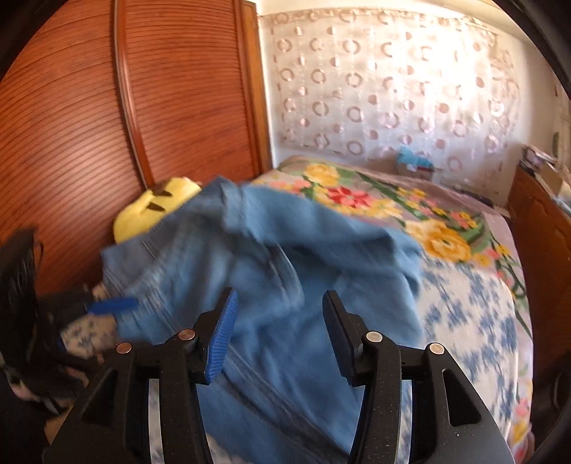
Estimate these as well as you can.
1. Okay, the point at [139, 207] versus the point at [325, 371]: which one's closer to the camera?
The point at [325, 371].
2. Does the camera see the point at [272, 156] at a greater distance than the point at [169, 277]?
Yes.
3. Could you check which is nearer to the camera, the point at [330, 156] or the point at [209, 189]?
The point at [209, 189].
4. Please tell me the depth of the point at [117, 101] as seen from the camera.
20.6 inches.
